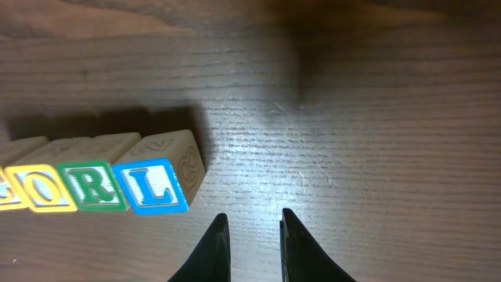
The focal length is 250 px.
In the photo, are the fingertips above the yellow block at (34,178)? No.
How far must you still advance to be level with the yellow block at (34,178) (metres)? Around 0.034 m forward.
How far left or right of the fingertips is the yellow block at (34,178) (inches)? Something like 4.2 in to the left.
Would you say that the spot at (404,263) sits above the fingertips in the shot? No.
